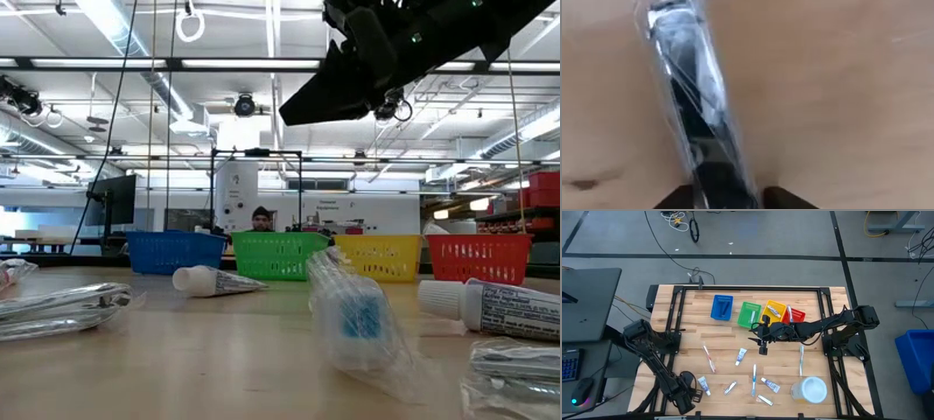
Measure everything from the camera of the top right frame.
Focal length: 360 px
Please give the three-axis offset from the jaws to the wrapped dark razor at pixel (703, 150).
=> left by 0.01m, up by 0.02m, back by 0.01m
